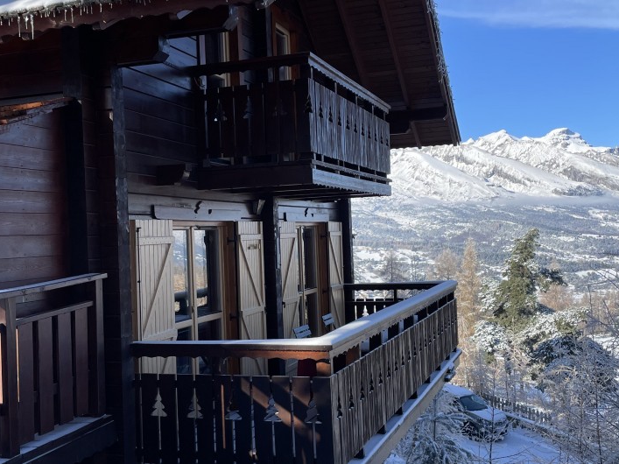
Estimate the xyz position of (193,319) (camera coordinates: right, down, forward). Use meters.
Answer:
(-1.26, 0.95, 7.83)

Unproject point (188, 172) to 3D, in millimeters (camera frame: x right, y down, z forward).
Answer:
(-1163, -577, 6917)

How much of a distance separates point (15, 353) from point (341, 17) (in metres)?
7.58

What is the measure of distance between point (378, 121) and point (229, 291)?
11.3 ft

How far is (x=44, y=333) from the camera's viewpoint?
202 inches

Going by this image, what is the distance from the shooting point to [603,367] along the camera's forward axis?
2343 cm

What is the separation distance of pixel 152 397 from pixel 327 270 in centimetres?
639

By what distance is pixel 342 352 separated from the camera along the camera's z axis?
5654mm

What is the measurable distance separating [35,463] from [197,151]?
13.0 ft

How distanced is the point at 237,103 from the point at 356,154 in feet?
7.09

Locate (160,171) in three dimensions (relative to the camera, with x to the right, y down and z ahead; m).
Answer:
(-1.45, -0.59, 6.98)

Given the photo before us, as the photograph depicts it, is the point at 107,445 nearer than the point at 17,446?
No

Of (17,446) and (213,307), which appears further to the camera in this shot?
(213,307)

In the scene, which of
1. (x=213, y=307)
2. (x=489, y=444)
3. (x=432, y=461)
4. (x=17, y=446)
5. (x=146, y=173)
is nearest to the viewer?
(x=17, y=446)

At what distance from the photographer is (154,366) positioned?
6.80 meters

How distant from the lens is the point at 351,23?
10800 mm

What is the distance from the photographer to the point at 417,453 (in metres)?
21.4

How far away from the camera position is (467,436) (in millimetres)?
29372

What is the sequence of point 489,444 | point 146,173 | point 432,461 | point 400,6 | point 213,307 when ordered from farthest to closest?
point 489,444 > point 432,461 > point 400,6 > point 213,307 > point 146,173

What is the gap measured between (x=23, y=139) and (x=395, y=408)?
4392mm

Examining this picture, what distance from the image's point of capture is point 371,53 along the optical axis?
11.2m

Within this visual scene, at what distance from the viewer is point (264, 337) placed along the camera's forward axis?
31.1ft

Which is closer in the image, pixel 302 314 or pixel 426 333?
pixel 426 333
